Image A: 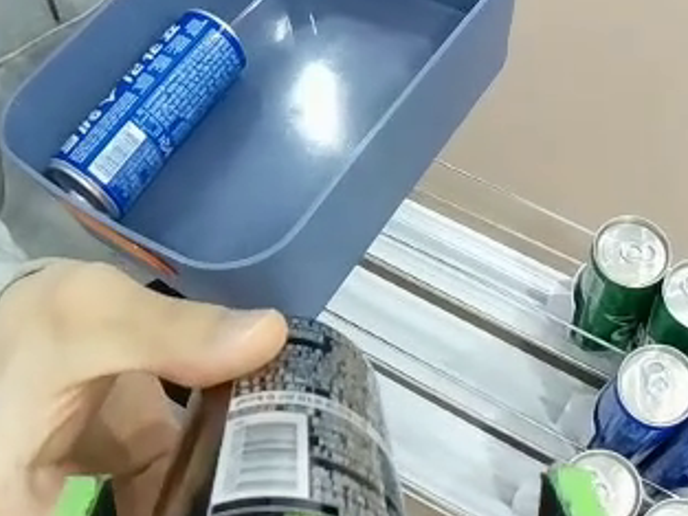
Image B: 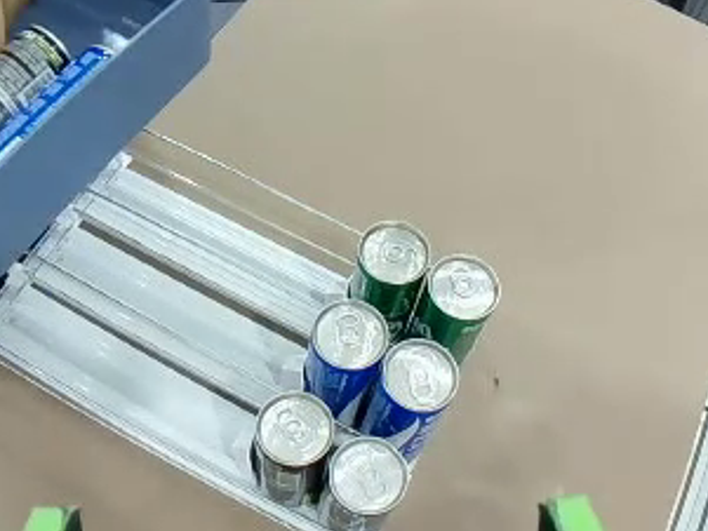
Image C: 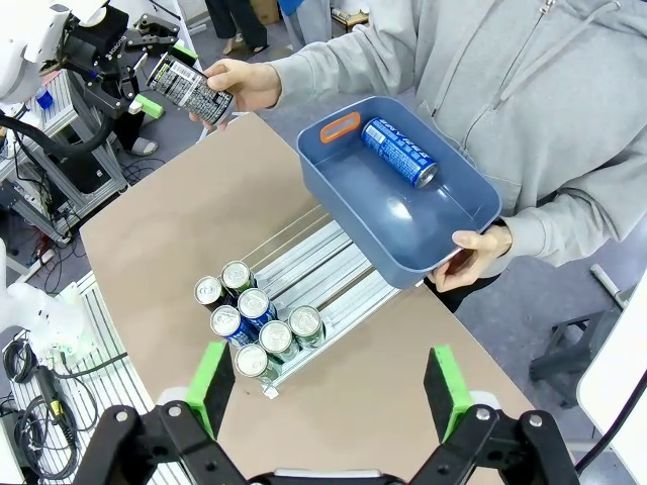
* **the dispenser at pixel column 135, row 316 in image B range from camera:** 69.5 centimeters
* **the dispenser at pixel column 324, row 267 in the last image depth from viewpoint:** 75.0 centimeters
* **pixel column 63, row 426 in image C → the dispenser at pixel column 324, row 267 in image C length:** 82.4 centimeters
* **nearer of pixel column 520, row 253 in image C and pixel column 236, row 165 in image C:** pixel column 520, row 253 in image C
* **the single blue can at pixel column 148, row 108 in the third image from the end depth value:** 43.6 centimeters
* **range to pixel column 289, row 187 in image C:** 84.9 centimeters
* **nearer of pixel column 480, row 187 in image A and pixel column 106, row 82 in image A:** pixel column 106, row 82 in image A
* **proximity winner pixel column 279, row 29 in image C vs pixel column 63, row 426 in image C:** pixel column 63, row 426 in image C
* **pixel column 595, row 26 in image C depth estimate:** 28.4 centimeters
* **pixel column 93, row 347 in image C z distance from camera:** 83.2 centimeters
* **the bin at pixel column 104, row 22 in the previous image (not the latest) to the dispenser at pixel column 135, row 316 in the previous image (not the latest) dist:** 24.5 centimeters
